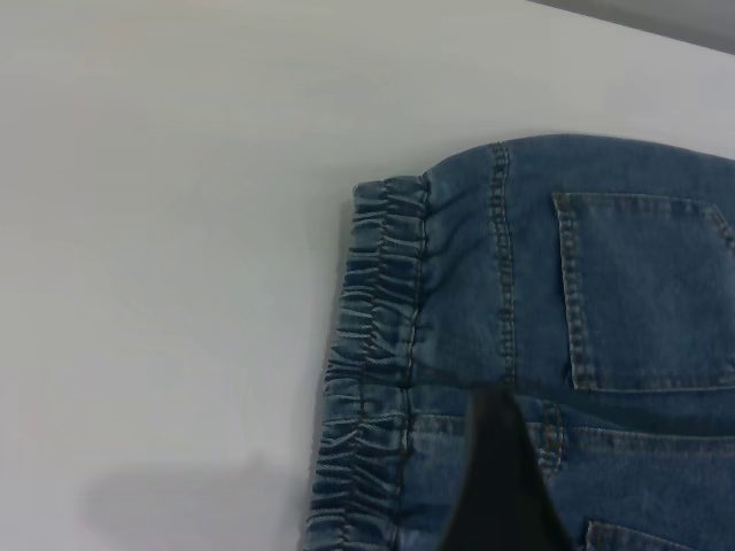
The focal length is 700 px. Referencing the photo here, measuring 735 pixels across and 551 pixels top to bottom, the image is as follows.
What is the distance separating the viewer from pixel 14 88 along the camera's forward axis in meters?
0.38

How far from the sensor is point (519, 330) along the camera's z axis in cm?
38.1

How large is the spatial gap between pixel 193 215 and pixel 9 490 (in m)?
0.16

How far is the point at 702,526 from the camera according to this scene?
365 mm

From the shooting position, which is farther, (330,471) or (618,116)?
(618,116)

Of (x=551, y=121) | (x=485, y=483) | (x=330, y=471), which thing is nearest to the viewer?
(x=485, y=483)

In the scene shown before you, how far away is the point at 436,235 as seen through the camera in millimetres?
380

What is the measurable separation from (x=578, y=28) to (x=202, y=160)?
0.913 ft

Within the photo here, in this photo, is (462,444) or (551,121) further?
(551,121)

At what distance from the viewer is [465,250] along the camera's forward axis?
0.39 meters

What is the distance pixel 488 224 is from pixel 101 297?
0.21 m

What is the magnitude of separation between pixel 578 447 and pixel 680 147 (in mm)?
231

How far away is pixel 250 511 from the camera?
1.096 feet

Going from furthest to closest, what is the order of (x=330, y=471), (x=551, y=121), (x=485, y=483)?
(x=551, y=121)
(x=330, y=471)
(x=485, y=483)

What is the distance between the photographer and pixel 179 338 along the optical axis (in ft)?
1.16

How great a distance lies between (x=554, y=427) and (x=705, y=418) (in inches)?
3.87

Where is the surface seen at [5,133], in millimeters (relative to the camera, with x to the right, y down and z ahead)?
(-194, -79, 373)

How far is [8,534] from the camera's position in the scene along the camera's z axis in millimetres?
310

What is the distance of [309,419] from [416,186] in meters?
0.14

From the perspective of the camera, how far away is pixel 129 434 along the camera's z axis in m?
0.33

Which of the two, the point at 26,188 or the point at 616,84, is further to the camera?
the point at 616,84

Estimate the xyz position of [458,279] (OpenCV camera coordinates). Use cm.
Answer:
(4.5, -0.3, 37.9)

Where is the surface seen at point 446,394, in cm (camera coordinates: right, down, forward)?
(3.5, 5.5, 34.8)
